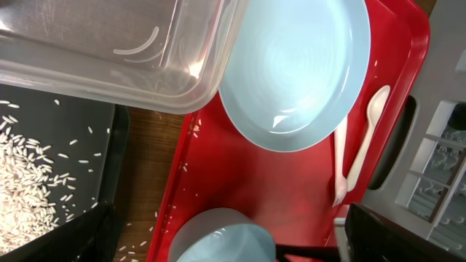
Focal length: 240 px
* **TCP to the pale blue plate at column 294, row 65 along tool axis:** 18 cm
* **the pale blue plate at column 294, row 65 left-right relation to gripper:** Right
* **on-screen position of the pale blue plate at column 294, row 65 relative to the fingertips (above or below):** Above
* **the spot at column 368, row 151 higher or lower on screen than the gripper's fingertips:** Higher
